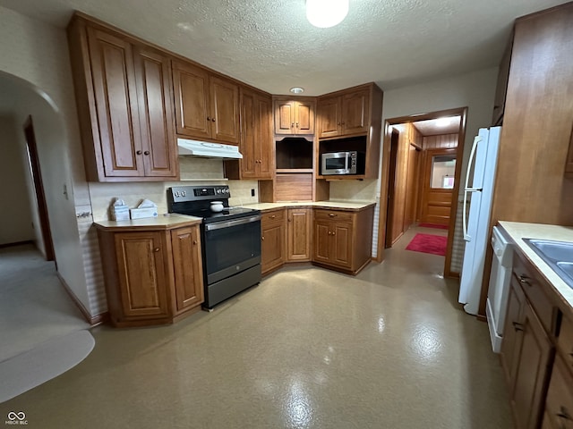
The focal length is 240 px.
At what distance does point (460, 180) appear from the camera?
2.96 metres

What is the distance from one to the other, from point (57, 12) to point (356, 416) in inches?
128

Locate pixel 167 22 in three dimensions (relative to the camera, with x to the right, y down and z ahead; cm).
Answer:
(-90, -145, 182)

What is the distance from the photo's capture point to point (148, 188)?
95.3 inches

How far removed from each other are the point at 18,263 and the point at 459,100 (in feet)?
21.7

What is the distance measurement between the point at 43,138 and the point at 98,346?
2161mm

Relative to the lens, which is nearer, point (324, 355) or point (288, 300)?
point (324, 355)

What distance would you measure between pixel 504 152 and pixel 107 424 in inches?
126

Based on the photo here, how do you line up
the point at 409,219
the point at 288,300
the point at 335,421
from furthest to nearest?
the point at 409,219 → the point at 288,300 → the point at 335,421

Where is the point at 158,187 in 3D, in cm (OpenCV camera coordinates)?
(-134, -28, 250)

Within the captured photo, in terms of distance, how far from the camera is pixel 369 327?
6.91 ft

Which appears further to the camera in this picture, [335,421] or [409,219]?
[409,219]

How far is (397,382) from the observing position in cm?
155

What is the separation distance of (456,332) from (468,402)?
0.75m

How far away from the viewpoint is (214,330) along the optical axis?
2088 millimetres

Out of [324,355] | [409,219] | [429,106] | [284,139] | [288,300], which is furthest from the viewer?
[409,219]

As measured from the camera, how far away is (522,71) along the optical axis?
1.80m

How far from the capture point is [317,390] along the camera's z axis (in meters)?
1.50

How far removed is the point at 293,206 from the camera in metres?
3.31

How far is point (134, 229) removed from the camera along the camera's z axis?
1939mm

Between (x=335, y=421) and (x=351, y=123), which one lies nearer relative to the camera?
(x=335, y=421)

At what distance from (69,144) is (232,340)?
81.9 inches

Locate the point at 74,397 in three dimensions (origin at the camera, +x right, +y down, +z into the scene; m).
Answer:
(-1.28, 1.11, 1.46)
